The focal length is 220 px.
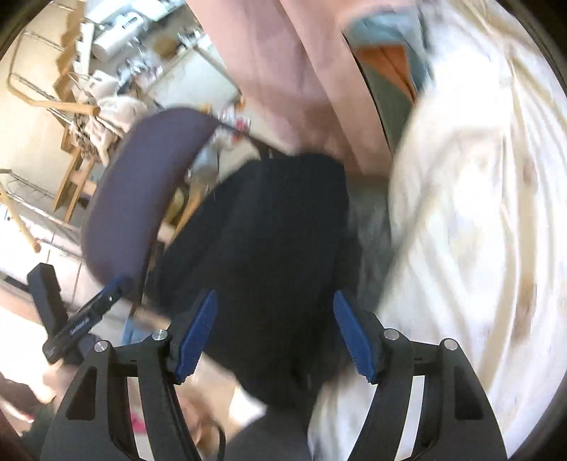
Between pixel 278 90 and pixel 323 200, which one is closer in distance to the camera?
pixel 323 200

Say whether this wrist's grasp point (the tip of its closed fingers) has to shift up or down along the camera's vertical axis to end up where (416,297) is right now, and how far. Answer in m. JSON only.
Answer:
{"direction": "down", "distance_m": 0.031}

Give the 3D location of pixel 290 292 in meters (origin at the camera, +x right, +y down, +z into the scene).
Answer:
(0.015, 0.056, 0.211)

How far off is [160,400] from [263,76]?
0.523 meters

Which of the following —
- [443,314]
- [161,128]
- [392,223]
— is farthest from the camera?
[161,128]

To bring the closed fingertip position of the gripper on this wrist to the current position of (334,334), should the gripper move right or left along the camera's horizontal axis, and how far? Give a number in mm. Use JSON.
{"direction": "right", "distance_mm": 65}

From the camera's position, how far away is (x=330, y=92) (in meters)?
0.369

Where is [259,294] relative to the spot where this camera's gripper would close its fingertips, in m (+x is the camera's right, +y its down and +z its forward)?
(-0.018, 0.025, 0.096)

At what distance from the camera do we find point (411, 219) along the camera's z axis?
0.235 meters

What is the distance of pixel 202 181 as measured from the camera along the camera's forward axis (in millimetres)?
1400

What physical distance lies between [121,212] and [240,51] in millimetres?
419

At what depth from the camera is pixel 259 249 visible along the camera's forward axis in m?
0.243

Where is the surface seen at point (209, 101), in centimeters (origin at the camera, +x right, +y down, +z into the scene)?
(-61.5, -126.0, 171.4)

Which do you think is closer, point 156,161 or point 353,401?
point 353,401

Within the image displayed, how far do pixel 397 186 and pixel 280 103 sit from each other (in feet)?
1.157

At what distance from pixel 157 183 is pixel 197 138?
12.8 cm

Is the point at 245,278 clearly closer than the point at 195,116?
Yes

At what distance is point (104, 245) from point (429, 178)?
552 mm

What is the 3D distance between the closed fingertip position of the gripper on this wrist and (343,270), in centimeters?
11.7

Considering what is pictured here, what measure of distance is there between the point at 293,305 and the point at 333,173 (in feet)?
0.589

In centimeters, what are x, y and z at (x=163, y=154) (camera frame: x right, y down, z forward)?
(-23.3, -17.1, 39.5)

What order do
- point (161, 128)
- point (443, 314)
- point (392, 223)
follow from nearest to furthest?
point (443, 314) → point (392, 223) → point (161, 128)

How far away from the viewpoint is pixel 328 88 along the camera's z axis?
1.191ft

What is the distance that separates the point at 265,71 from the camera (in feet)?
1.221

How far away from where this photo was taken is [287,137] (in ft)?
1.837

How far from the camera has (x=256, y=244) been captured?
0.249 metres

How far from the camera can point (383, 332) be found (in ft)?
0.251
